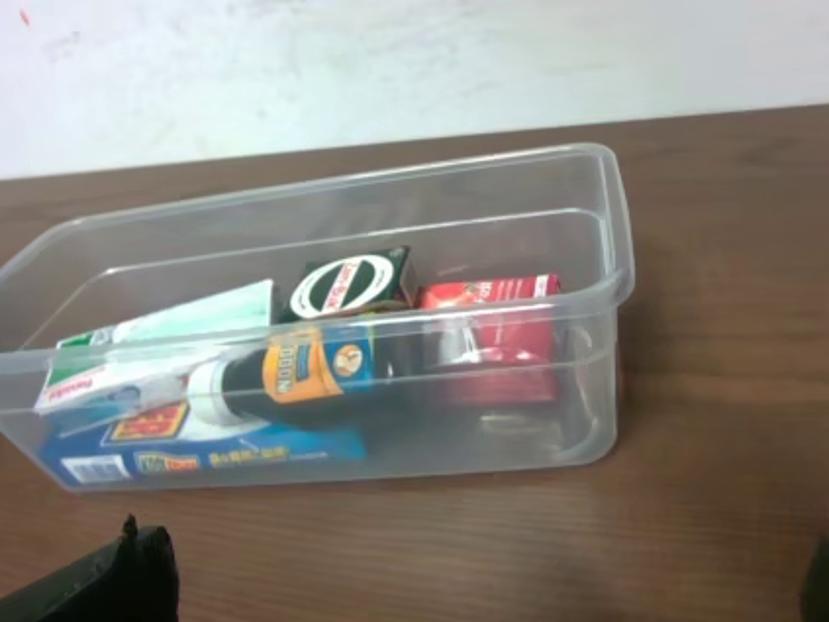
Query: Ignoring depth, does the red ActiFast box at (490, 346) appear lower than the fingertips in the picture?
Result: no
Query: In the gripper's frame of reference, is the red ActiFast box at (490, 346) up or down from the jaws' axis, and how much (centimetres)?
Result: down 2.3cm
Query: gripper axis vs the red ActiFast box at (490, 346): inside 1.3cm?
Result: no
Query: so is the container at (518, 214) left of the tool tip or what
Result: no
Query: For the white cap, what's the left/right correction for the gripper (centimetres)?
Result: left 12.0cm
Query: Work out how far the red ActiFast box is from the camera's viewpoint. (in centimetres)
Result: 23.1cm
